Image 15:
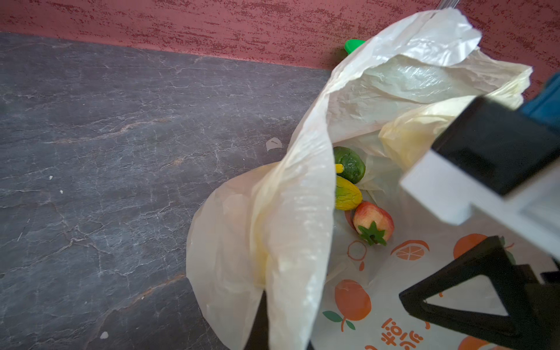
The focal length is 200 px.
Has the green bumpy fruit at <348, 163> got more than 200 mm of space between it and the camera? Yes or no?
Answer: Yes.
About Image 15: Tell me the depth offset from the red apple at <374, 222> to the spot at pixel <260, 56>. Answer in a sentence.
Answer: Taking the red apple at <374, 222> as the reference, the spot at pixel <260, 56> is farther away by 306 mm.
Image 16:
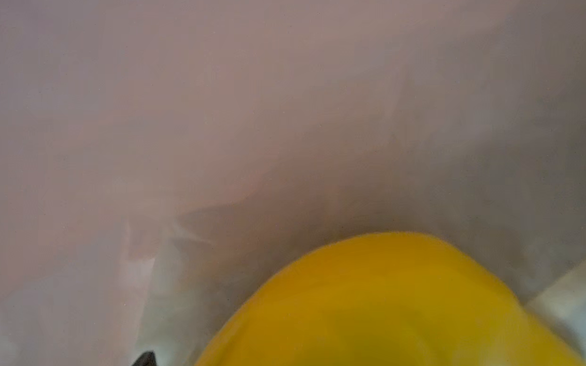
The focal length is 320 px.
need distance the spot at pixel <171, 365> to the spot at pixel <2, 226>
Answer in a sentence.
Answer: The spot at pixel <171, 365> and the spot at pixel <2, 226> sit about 97 mm from each other.
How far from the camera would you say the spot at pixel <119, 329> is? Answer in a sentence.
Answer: From the viewpoint of this photo, the spot at pixel <119, 329> is 119 mm away.
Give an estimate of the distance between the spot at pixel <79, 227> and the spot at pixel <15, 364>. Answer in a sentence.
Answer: A straight line from the spot at pixel <79, 227> to the spot at pixel <15, 364> would be 77 mm long.
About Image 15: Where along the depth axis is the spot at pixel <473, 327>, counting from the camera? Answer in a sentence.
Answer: Seen from the camera, the spot at pixel <473, 327> lies at a depth of 131 mm.
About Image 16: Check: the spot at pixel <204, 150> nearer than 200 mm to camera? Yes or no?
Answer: Yes.
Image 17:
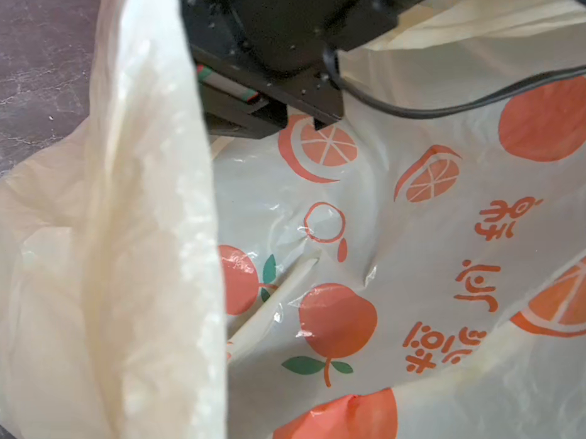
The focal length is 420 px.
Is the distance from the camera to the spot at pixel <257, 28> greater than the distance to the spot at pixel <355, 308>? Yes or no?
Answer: No.
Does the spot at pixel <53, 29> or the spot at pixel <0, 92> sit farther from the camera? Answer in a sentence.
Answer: Looking at the spot at pixel <53, 29> and the spot at pixel <0, 92>, the one further back is the spot at pixel <53, 29>.
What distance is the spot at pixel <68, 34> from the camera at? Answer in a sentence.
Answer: Seen from the camera, the spot at pixel <68, 34> lies at a depth of 328 mm.
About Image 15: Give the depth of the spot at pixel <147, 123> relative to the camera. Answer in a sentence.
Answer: Measured from the camera, the spot at pixel <147, 123> is 356 mm away.
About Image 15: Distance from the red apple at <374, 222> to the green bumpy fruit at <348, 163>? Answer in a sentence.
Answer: Going straight from the green bumpy fruit at <348, 163> to the red apple at <374, 222> covers 97 mm.
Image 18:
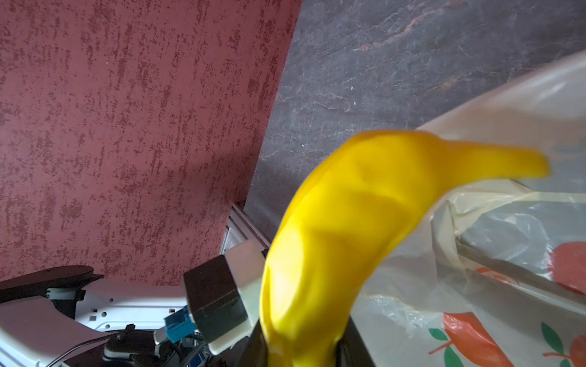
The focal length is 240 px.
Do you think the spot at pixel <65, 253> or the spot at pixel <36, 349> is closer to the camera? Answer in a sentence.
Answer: Measured from the camera, the closer of the spot at pixel <65, 253> and the spot at pixel <36, 349> is the spot at pixel <36, 349>.
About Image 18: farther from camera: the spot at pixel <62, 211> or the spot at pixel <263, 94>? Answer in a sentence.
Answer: Out of the spot at pixel <62, 211> and the spot at pixel <263, 94>, the one further from the camera is the spot at pixel <263, 94>.
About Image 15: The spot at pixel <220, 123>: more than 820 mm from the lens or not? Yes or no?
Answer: No.
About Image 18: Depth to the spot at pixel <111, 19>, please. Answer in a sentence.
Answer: The spot at pixel <111, 19> has a depth from the camera of 433 mm.
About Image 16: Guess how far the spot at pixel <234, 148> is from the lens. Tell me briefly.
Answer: The spot at pixel <234, 148> sits 103 mm from the camera.
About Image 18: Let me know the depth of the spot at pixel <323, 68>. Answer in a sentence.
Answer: The spot at pixel <323, 68> appears at a camera distance of 477 mm.
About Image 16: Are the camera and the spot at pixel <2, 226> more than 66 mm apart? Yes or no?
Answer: Yes.
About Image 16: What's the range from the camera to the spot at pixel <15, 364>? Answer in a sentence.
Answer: The spot at pixel <15, 364> appears at a camera distance of 133 mm.
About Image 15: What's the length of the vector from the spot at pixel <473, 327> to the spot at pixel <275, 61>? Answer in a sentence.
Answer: The distance of the spot at pixel <473, 327> from the spot at pixel <275, 61> is about 658 mm.
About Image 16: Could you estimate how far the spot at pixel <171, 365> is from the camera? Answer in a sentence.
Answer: The z-distance from the camera to the spot at pixel <171, 365> is 114 mm.
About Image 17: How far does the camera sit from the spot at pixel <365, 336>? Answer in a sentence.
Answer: Judging by eye, the spot at pixel <365, 336> is 271 mm from the camera.
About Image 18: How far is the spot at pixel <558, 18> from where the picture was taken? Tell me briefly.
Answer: The spot at pixel <558, 18> sits 227 mm from the camera.
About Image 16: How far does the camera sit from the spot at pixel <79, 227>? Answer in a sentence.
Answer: The spot at pixel <79, 227> is at a depth of 119 mm.
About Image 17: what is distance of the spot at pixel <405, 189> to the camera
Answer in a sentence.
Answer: The camera is separated from the spot at pixel <405, 189> by 295 mm.
